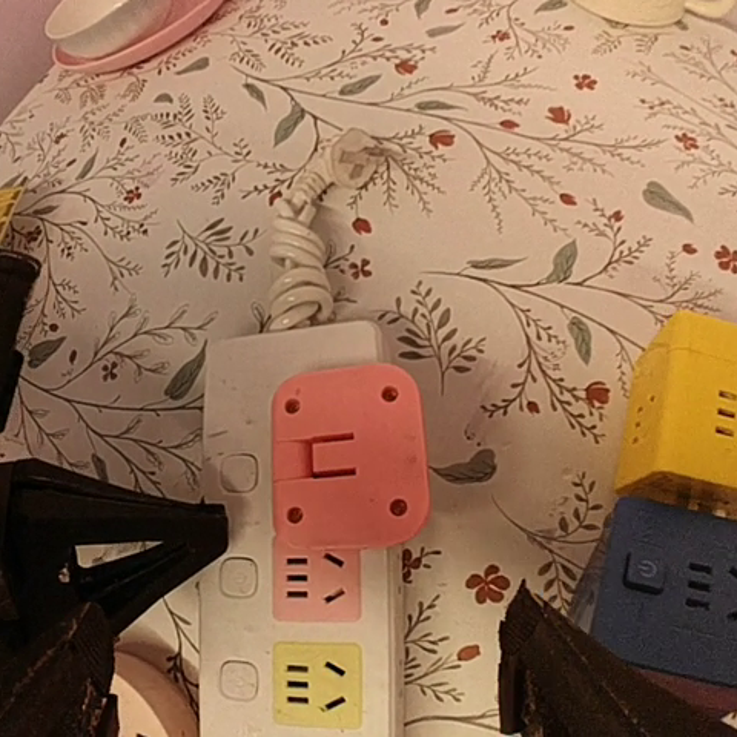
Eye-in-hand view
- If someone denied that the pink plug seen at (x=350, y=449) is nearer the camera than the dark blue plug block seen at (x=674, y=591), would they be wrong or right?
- right
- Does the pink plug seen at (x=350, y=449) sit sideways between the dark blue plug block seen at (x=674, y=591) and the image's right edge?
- no
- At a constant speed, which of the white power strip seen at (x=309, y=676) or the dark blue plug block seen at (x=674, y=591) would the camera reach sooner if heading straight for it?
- the dark blue plug block
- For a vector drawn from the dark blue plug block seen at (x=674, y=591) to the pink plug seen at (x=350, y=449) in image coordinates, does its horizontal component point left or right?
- left
